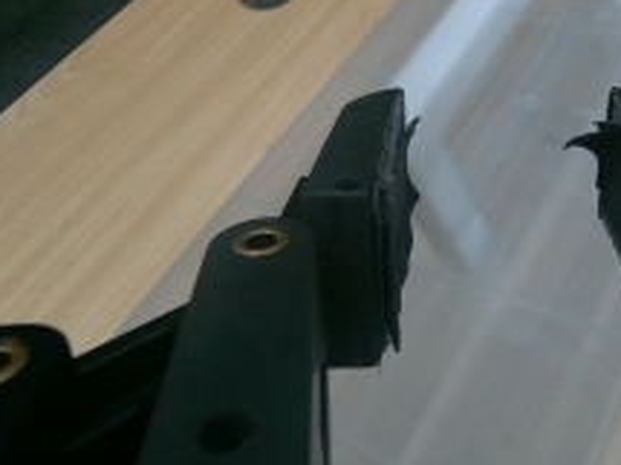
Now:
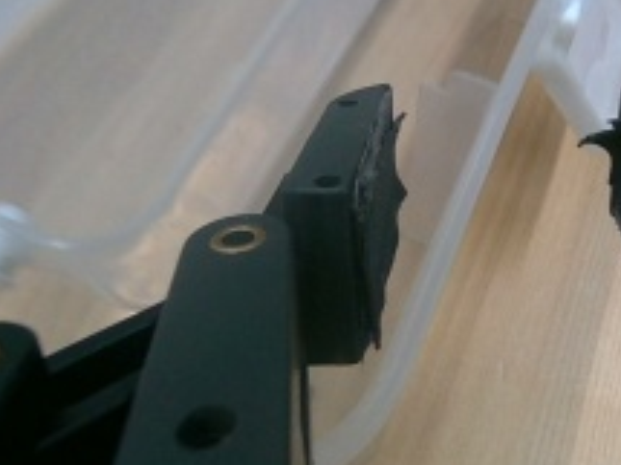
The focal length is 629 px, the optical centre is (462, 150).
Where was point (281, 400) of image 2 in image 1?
on the gripper
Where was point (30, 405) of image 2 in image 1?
on the gripper
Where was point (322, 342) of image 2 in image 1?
on the gripper
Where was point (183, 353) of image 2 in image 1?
on the gripper
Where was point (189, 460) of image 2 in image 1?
on the gripper
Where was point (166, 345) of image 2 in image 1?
on the gripper
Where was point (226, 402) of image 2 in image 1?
on the gripper
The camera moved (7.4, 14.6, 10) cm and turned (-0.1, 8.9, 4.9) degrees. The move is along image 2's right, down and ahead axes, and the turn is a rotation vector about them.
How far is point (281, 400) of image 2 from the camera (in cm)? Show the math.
Same point in image 1: it moves with the camera, so can't triangulate
Depth ≈ 5.3 cm
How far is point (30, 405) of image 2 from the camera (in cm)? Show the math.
Same point in image 1: it moves with the camera, so can't triangulate
Depth ≈ 5.9 cm
